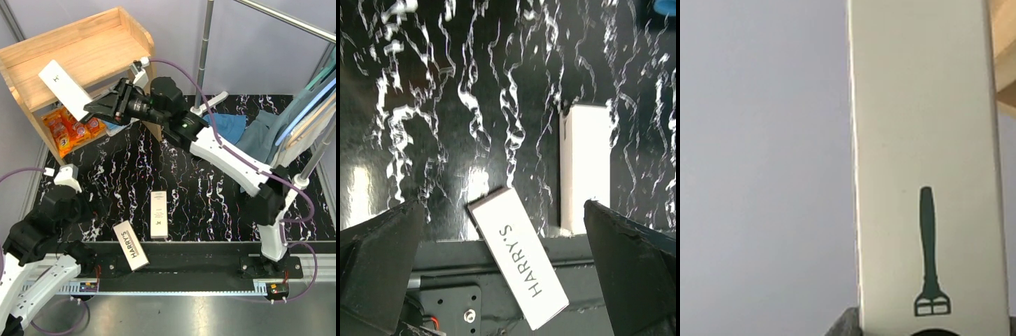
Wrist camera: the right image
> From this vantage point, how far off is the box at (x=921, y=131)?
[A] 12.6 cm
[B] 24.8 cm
A
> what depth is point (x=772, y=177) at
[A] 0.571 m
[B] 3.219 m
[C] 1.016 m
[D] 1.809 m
A
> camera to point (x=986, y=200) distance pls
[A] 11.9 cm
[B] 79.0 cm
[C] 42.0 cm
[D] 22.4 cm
A
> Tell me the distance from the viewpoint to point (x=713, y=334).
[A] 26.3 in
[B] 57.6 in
A
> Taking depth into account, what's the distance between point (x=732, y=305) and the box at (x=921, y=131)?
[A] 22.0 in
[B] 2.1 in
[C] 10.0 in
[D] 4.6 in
A
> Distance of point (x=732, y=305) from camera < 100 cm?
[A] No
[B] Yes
B
